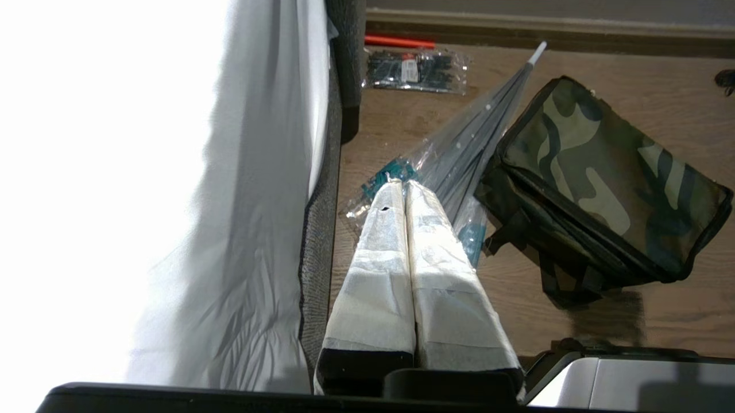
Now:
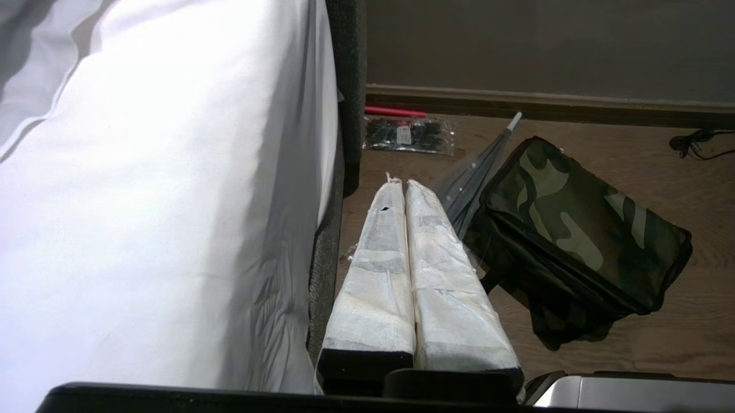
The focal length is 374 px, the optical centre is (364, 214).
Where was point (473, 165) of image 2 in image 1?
[487, 107]
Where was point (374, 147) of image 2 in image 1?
[375, 86]
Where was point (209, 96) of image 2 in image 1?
[124, 67]
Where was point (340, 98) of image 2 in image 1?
[333, 36]
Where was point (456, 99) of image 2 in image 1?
[471, 26]
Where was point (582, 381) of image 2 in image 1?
[599, 363]
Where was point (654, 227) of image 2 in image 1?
[692, 185]
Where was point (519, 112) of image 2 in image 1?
[543, 42]
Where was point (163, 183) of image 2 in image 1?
[55, 217]
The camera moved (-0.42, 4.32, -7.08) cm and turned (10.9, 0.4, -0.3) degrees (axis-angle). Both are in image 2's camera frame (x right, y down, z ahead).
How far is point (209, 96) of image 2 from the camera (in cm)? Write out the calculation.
Match in image 1: (124, 67)
Lens distortion: small
Corrected for the turn = (124, 67) rotated by (-10.9, -0.4, 0.3) degrees = (134, 143)
Disparity in x = 134 - 209 = -75 px
Pixels from centre = 134 - 364 = -230 px
Depth = (focal length · move right - pixels from centre · move ahead) / disparity = (374 · (-0.42) - (-230) · (-7.08)) / (-75) = (-157.08 - 1628.4) / (-75) = -1785.48 / (-75) = 23.8 cm
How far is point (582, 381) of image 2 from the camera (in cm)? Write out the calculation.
Match in image 1: (599, 363)
Lens distortion: small
Corrected for the turn = (599, 363) rotated by (-10.9, -0.4, 0.3) degrees = (618, 454)
Disparity in y = 454 - 381 = 73 px
Pixels from centre = 454 - 214 = 240 px
Depth = (focal length · move down - pixels from centre · move ahead) / disparity = (374 · 4.32 - 240 · (-7.08)) / 73 = (1615.68 - (-1699.2)) / 73 = 3314.88 / 73 = 45.4 cm
